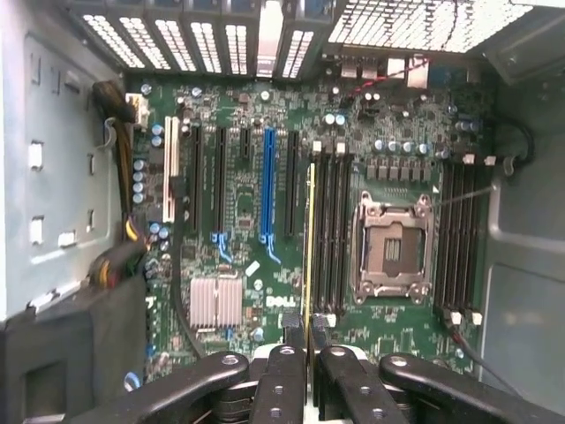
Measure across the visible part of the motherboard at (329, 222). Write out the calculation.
Physical span ≈ 30.7 cm
Edge pixels: (146, 227), (484, 219)
Span in pixels = √((484 − 146)² + (227 − 219)²) = 338 px
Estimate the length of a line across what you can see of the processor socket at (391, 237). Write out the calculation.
Physical span ≈ 8.3 cm
Edge pixels: (389, 296), (393, 205)
Span in pixels = √((393 − 389)² + (296 − 205)²) = 91 px
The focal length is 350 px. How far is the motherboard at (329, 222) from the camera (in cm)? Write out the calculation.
Distance from the camera = focal length × physical span / span in pixels = 350 × 30.7 / 338 = 31.8 cm
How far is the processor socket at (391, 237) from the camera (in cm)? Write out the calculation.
Distance from the camera = focal length × physical span / span in pixels = 350 × 8.3 / 91 = 31.9 cm
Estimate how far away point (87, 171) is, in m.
0.233
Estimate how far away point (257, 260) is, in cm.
30.9
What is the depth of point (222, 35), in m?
0.216
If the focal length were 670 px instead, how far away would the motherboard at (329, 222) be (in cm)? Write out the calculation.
Distance from the camera = focal length × physical span / span in pixels = 670 × 30.7 / 338 = 60.9 cm
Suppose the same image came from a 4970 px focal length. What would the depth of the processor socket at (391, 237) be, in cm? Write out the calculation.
Distance from the camera = focal length × physical span / span in pixels = 4970 × 8.3 / 91 = 453.3 cm
